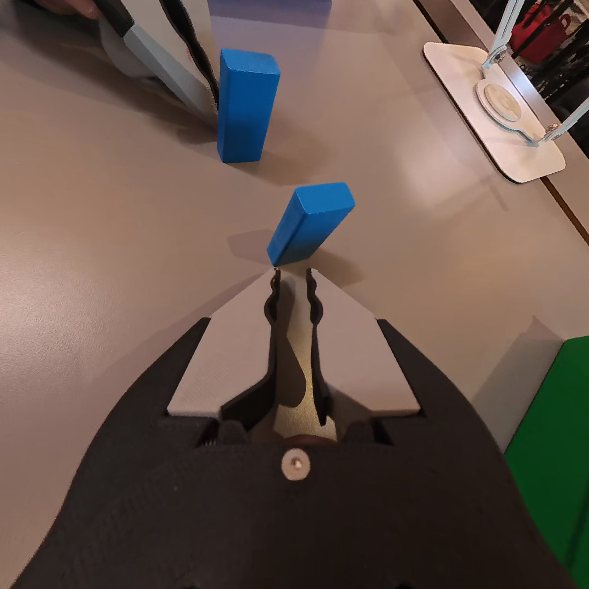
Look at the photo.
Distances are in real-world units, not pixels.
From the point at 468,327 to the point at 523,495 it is 10.9 centimetres.
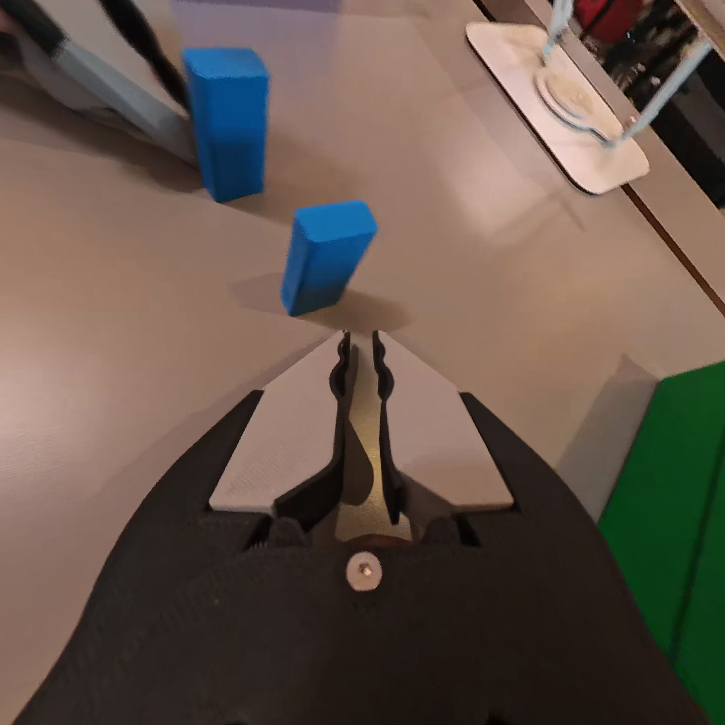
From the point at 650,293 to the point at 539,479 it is 32.2 centimetres.
